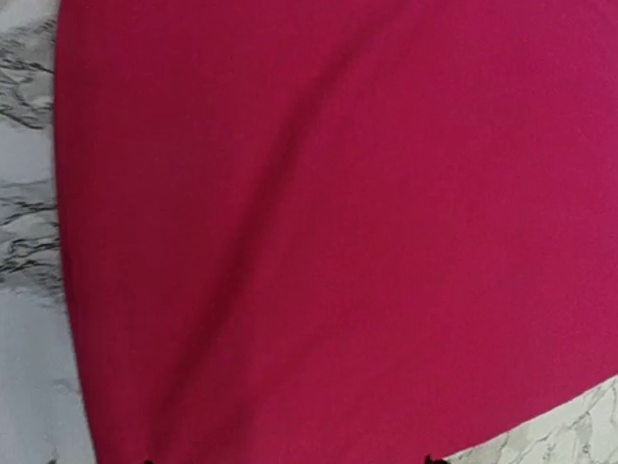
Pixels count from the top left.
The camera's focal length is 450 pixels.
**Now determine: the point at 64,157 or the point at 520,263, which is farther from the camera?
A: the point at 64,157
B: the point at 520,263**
B: the point at 520,263

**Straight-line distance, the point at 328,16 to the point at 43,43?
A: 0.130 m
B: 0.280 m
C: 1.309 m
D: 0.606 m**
A: 0.130 m

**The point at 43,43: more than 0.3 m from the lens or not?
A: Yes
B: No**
B: No

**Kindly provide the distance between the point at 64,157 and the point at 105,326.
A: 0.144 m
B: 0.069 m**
B: 0.069 m

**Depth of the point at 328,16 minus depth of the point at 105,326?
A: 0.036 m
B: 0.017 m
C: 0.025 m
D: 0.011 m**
A: 0.036 m

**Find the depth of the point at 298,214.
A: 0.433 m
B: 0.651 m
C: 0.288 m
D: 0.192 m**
D: 0.192 m

